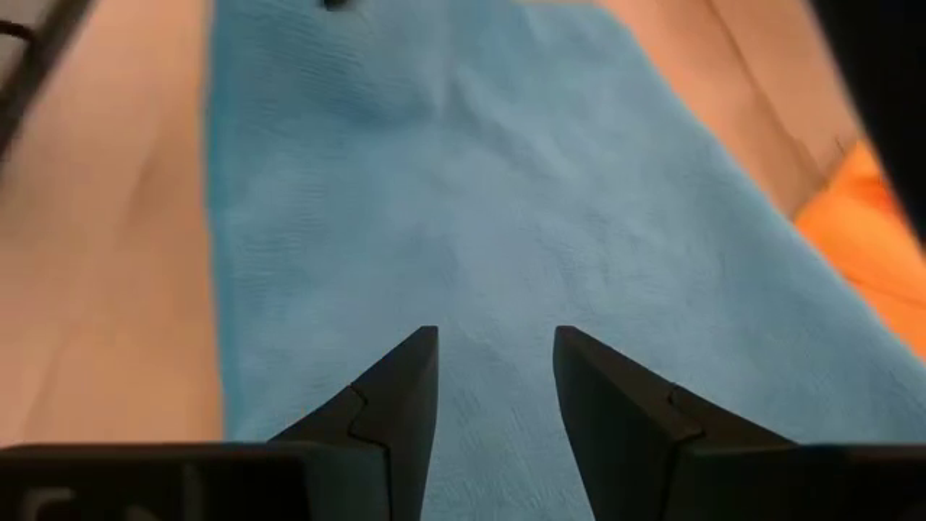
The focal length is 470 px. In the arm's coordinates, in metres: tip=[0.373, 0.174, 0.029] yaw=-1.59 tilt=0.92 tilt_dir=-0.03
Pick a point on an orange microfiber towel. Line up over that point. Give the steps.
Orange microfiber towel: at (850, 222)
Going straight down, the gripper lands at: (493, 396)
Offset right in the image ≈ 0.133 m
Offset up in the image ≈ 0.063 m
Image right, in the arm's axes = (cos(yaw), sin(yaw)) = (cos(-1.59), sin(-1.59)) = (-0.019, -1.000)
Image up, in the arm's axes = (-sin(yaw), cos(yaw)) = (1.000, -0.019)
Move = offset right × image right + offset up × image up = 0.133 × (-0.019, -1.000) + 0.063 × (1.000, -0.019) = (0.060, -0.134) m
New position = tip + move = (0.373, 0.174) + (0.060, -0.134) = (0.433, 0.040) m
Length of the move = √(0.060² + (-0.134)²) = 0.147 m
Already lined up (within 0.02 m)? 0.147 ≥ 0.02, so no
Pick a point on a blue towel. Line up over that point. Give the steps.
Blue towel: at (473, 183)
Going straight down, the gripper lands at: (493, 396)
Offset right in the image ≈ -0.007 m
Offset up in the image ≈ 0.079 m
Image right, in the arm's axes = (cos(yaw), sin(yaw)) = (cos(-1.59), sin(-1.59)) = (-0.019, -1.000)
Image up, in the arm's axes = (-sin(yaw), cos(yaw)) = (1.000, -0.019)
Move = offset right × image right + offset up × image up = -0.007 × (-0.019, -1.000) + 0.079 × (1.000, -0.019) = (0.079, 0.005) m
New position = tip + move = (0.373, 0.174) + (0.079, 0.005) = (0.452, 0.179) m
Length of the move = √(0.079² + 0.005²) = 0.079 m
Already lined up (within 0.02 m)? 0.079 ≥ 0.02, so no
